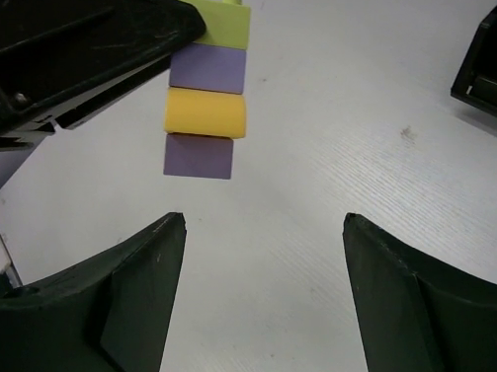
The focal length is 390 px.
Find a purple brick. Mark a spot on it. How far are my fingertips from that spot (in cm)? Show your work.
Where the fingertips would meet: at (262, 221), depth ~ 14.9 cm
Purple brick: at (201, 67), depth ~ 16.4 cm
Ahead = object depth - fingertip depth = 16.4 - 14.9 = 1.5 cm
Right of the fingertips ~ -2.6 cm
Down from the fingertips ~ -6.3 cm
Total distance = sqrt(ahead**2 + right**2 + down**2) = sqrt(1.5**2 + (-2.6)**2 + (-6.3)**2) = 7.0 cm
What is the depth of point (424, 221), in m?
0.344
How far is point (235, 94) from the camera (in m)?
0.167
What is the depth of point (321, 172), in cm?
40.5
